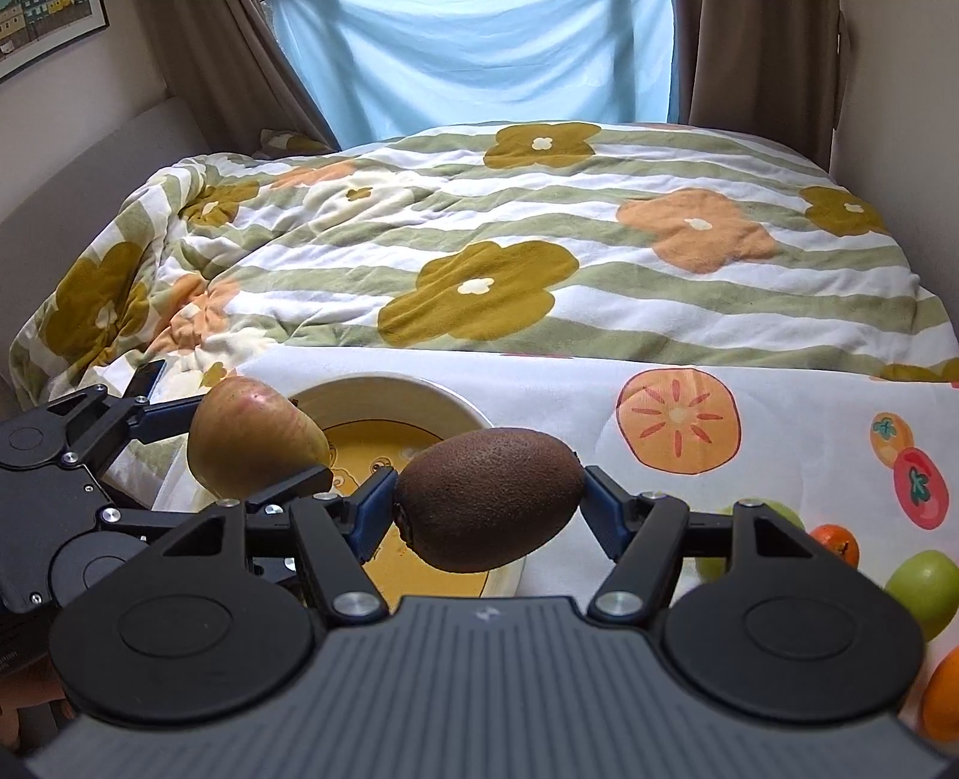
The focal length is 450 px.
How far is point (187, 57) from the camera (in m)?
1.004
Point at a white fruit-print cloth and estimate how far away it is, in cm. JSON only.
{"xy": [780, 388], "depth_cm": 25.7}
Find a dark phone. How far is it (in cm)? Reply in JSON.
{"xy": [148, 377], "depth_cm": 64.9}
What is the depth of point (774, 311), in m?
0.541
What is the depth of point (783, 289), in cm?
56.6
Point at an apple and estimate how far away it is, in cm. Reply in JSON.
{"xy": [252, 436], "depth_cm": 16.9}
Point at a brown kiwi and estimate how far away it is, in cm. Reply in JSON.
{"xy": [489, 498], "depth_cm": 11.7}
